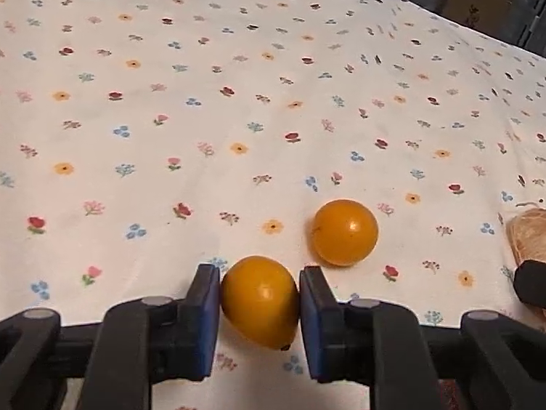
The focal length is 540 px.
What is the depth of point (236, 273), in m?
0.15
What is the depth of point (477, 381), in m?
0.08
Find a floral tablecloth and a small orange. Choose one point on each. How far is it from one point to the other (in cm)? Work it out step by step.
Floral tablecloth: at (152, 73), depth ≈ 27.6 cm
Small orange: at (261, 299), depth ≈ 14.2 cm
Offset across the image ≈ 9.9 cm
Depth offset = 27.6 - 14.2 = 13.4 cm
Distance = sqrt(offset across the image^2 + depth offset^2) = sqrt(9.9^2 + 13.4^2) = 16.7 cm
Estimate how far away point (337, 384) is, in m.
0.17
